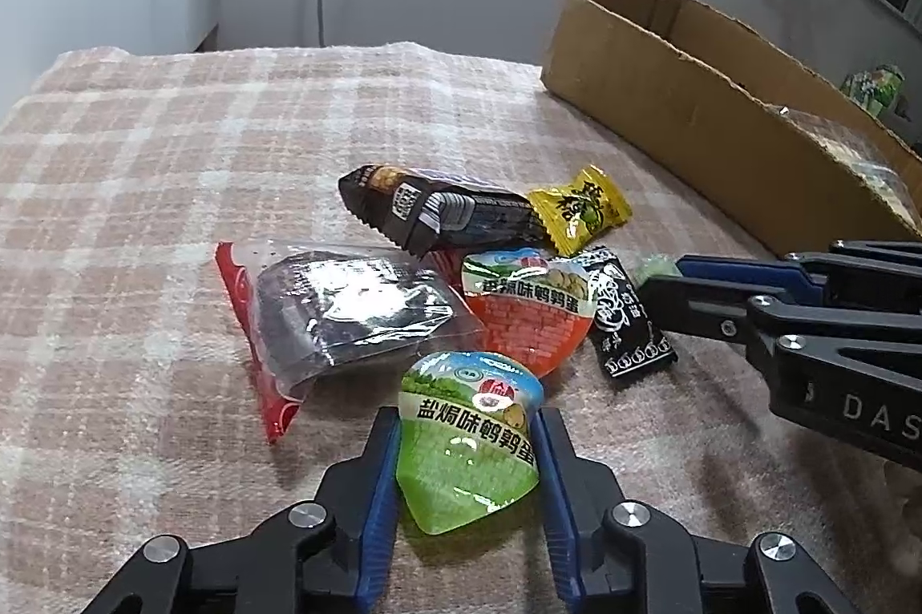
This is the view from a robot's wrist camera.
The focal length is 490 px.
### For the green snack packet at pixel (467, 462), the stationary target, which direction must the cardboard box at pixel (681, 78) be moved horizontally in the image?
Left

### For the yellow packet at pixel (574, 212) to reach the location of the cardboard box at pixel (681, 78), what distances along the camera's left/right, up/down and forward/back are needed? A rough figure will do.
Right 6 centimetres; up 7 centimetres; forward 1 centimetre

### Image-space vertical direction of the green snack packet at pixel (467, 462) relative to the cardboard box at pixel (681, 78): up or down?
Down

### With the camera as the reference point, is the cardboard box at pixel (681, 78) closer or farther than the green snack packet at pixel (467, 462)?
Farther

### Does the green snack packet at pixel (467, 462) measure wider than 4 centimetres? Write 1 for yes and 0 for no.
0

